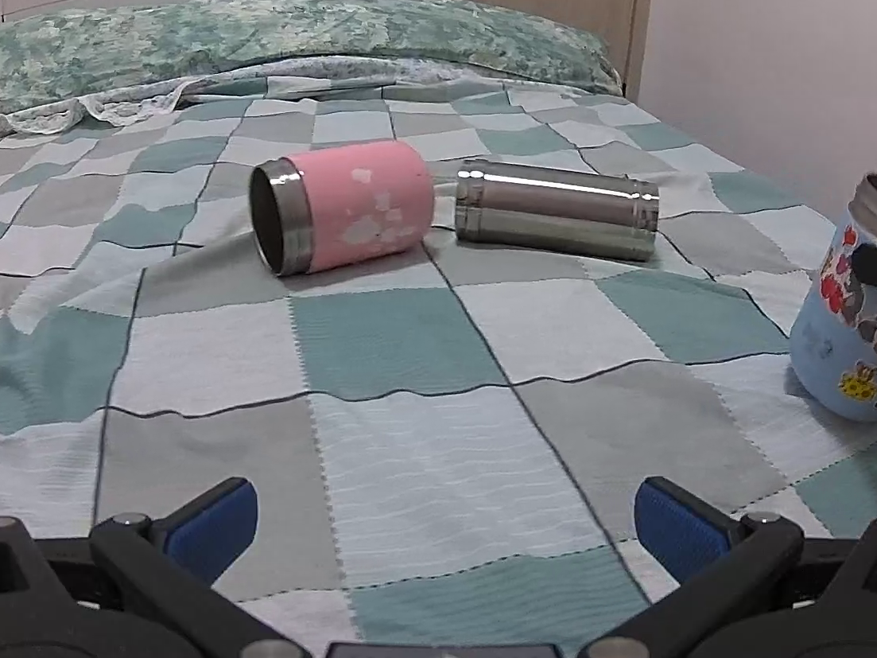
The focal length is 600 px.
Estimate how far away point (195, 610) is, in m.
0.068
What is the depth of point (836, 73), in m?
1.319
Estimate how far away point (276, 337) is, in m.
0.321
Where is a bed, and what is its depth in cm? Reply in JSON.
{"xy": [370, 363], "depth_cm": 30.7}
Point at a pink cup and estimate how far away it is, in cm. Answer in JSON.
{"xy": [343, 216], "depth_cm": 37.1}
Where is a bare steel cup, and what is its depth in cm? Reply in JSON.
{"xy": [557, 212], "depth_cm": 42.9}
